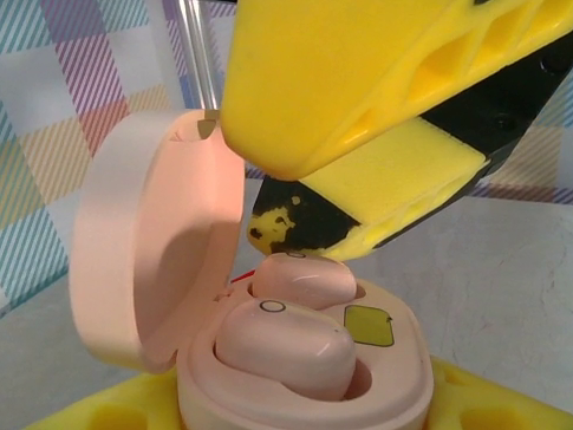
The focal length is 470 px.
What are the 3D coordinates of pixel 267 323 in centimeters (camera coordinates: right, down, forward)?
(-0.3, 1.5, 6.6)

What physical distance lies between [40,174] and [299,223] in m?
0.549

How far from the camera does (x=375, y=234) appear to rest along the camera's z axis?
12.0 centimetres

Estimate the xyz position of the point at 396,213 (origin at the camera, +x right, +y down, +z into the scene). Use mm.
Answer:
(27, 0, 115)

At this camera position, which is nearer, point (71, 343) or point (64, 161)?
point (71, 343)

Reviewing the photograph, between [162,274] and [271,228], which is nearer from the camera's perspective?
[162,274]

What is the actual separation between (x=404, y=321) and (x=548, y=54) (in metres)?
0.079

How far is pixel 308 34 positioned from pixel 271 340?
0.041 metres

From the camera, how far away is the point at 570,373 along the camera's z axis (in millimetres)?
342

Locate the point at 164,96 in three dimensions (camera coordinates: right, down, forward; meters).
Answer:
(-0.195, -0.190, 0.749)

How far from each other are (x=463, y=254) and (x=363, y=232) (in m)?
0.431

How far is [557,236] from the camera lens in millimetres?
509

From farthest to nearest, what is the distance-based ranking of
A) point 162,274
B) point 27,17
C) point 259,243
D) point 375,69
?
point 27,17
point 259,243
point 162,274
point 375,69

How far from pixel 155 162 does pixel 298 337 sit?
0.098 ft

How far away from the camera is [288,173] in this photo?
68mm

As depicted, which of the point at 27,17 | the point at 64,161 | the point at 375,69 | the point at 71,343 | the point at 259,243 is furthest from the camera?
the point at 64,161

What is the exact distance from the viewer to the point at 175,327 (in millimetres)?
80

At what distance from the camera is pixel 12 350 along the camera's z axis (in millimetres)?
458

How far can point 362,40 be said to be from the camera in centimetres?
5.8

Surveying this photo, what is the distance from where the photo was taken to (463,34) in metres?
0.061

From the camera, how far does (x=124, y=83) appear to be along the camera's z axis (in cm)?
67.3

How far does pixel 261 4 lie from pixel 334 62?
1.3cm

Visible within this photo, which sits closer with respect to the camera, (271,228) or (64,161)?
(271,228)
